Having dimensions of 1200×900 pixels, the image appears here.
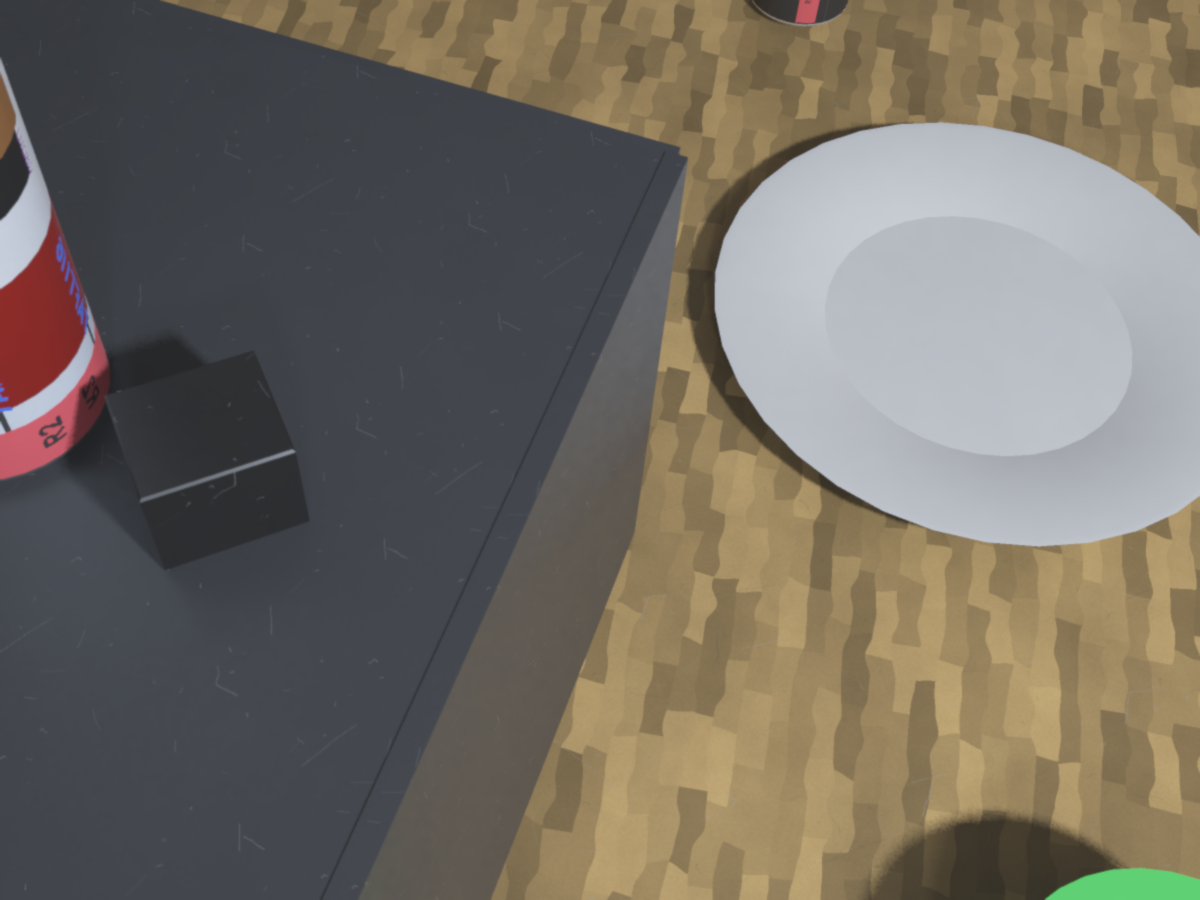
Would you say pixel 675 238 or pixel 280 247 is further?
pixel 675 238

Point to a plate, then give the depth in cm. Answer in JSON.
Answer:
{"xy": [972, 332], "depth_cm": 64.7}

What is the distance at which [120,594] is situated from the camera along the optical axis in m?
0.33

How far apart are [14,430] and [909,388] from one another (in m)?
0.40

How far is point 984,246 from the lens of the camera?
0.68 meters

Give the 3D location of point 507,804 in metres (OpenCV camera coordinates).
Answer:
(-0.029, 0.112, 0.464)

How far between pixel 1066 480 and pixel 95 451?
397mm

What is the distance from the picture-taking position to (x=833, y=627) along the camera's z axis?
1.850ft

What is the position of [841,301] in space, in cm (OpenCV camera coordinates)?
(10.8, -6.6, 65.3)

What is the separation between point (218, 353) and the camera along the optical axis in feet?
1.21

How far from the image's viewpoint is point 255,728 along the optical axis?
312 mm

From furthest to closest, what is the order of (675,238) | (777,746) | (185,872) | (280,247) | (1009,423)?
(1009,423) > (777,746) > (675,238) > (280,247) > (185,872)

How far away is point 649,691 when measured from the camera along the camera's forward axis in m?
0.54

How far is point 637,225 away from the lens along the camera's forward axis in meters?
0.40

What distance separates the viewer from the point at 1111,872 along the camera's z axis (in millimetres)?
465

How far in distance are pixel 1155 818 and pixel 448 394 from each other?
1.058 ft

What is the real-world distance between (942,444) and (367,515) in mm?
333

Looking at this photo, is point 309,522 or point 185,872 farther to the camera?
point 309,522
